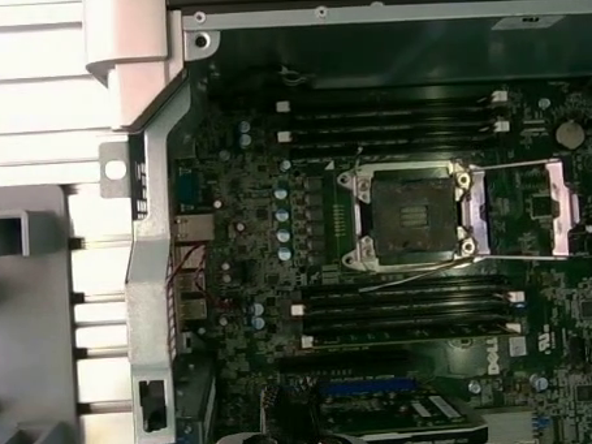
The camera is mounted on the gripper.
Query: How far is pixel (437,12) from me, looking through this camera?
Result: approximately 213 mm
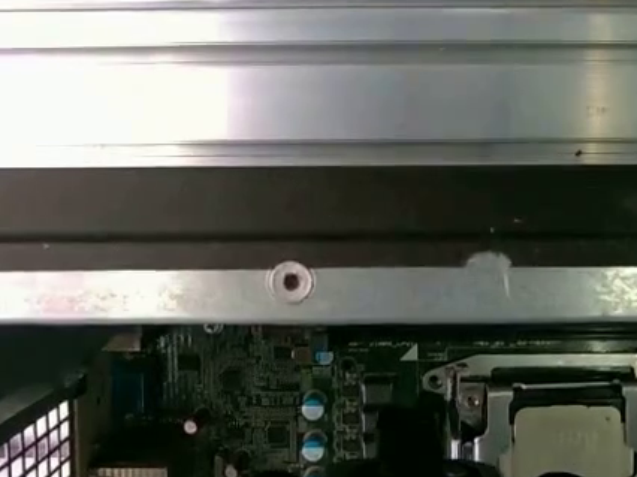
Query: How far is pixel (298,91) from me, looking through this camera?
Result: approximately 233 mm
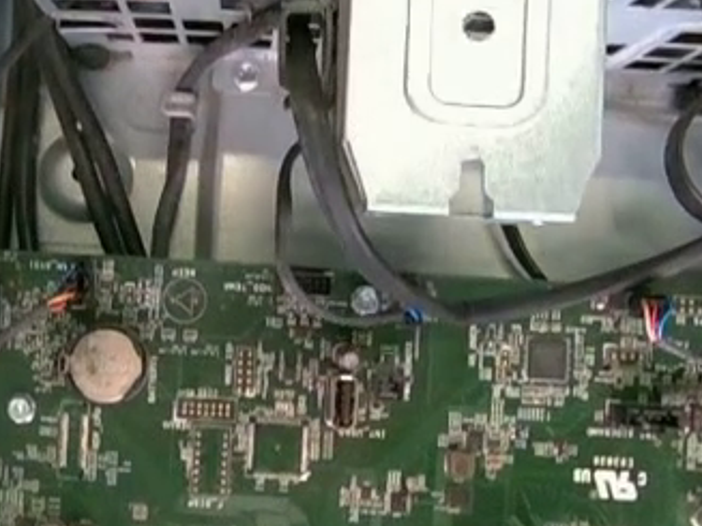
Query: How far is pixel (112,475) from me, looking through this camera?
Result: approximately 233 mm
